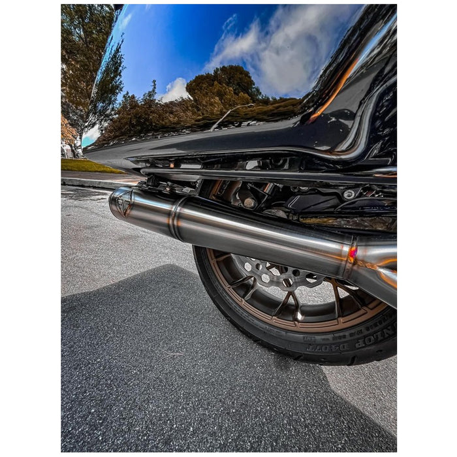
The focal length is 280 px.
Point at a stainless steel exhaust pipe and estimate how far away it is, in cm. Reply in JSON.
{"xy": [264, 237], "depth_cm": 58.4}
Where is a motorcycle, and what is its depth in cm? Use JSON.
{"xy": [266, 164], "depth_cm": 54.1}
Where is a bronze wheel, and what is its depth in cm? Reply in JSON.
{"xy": [298, 309], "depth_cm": 78.1}
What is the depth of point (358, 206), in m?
0.635
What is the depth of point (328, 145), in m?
0.451
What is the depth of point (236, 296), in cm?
81.8
